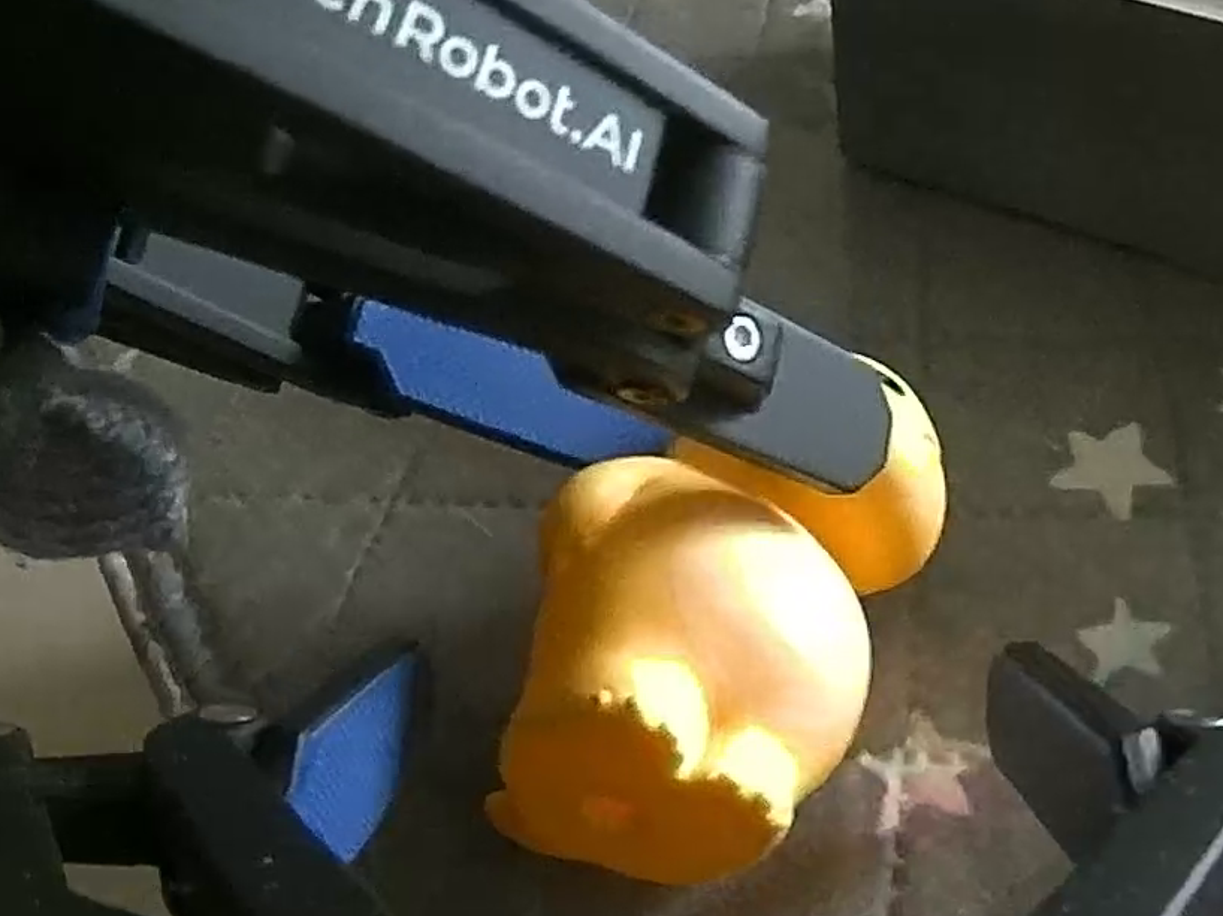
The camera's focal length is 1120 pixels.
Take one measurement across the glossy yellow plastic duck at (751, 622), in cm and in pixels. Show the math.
Physical size ≈ 4.0 cm
Edges: (543, 571), (868, 652)
Size in the image = √((868 − 543)² + (652 − 571)²) = 335 px
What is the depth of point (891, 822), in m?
0.157
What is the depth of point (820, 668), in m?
0.123
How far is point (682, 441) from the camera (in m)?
0.176
